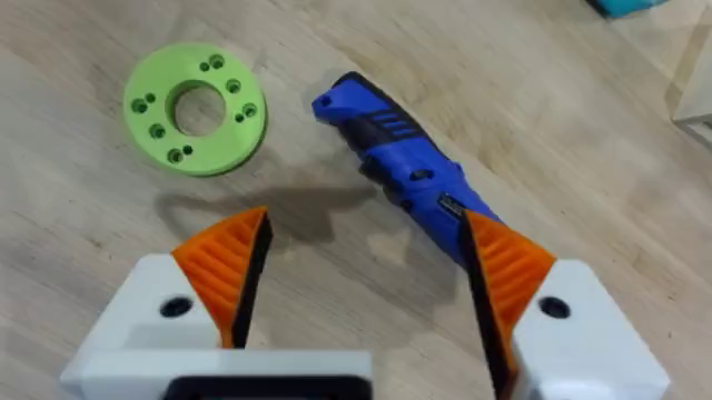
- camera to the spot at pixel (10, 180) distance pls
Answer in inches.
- Around 10.3 inches
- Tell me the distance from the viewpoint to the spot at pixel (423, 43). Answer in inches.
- Around 12.8 inches
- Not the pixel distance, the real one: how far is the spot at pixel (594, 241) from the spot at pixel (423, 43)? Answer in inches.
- Around 9.0 inches
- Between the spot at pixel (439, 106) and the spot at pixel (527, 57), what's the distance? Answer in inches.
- Around 3.7 inches
